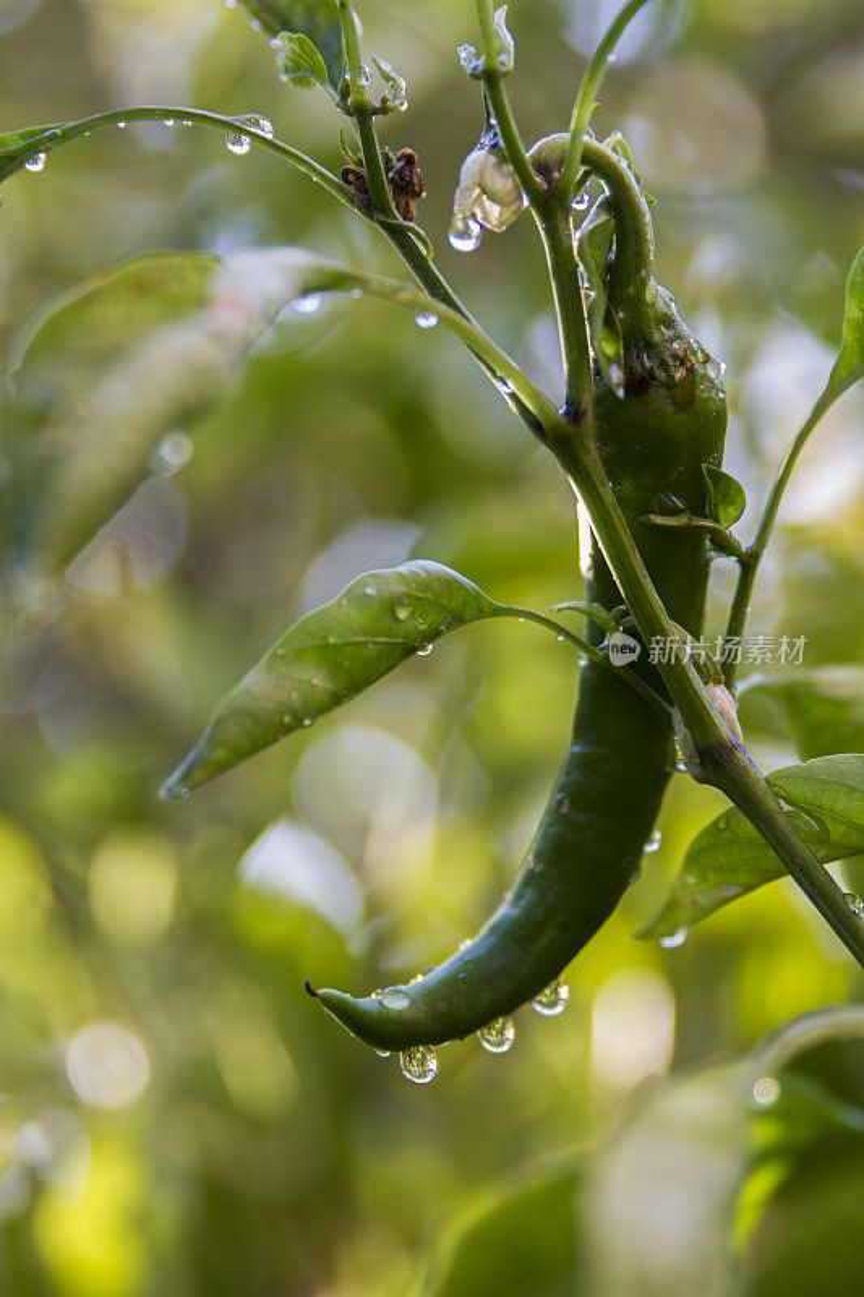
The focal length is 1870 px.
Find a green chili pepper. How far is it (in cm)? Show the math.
Pixel: (602, 723)
Opposite edges: (479, 1028), (699, 347)
Apparent size = sqrt((699 - 479)**2 + (1028 - 347)**2) = 716 px
Physical size ~ 9.4 cm
Distance = focal length * physical size / apparent size = 1870 * 9.4 / 716 = 24.6 cm
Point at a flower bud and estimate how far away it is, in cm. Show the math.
Pixel: (487, 187)
Opposite edges: (485, 227), (490, 130)
Apparent size = sqrt((490 - 485)**2 + (227 - 130)**2) = 97 px
Physical size ~ 1.2 cm
Distance = focal length * physical size / apparent size = 1870 * 1.2 / 97 = 23.1 cm
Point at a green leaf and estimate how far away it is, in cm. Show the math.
Pixel: (331, 662)
Opposite edges: (162, 788), (457, 574)
Apparent size = sqrt((457 - 162)**2 + (788 - 574)**2) = 364 px
Physical size ~ 4.5 cm
Distance = focal length * physical size / apparent size = 1870 * 4.5 / 364 = 23.1 cm
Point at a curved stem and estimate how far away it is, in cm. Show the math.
Pixel: (774, 511)
Opposite edges: (728, 686), (861, 365)
Apparent size = sqrt((861 - 728)**2 + (686 - 365)**2) = 347 px
Physical size ~ 4.5 cm
Distance = focal length * physical size / apparent size = 1870 * 4.5 / 347 = 24.3 cm
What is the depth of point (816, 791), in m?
0.24
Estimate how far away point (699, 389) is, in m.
0.24
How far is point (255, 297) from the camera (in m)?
0.20
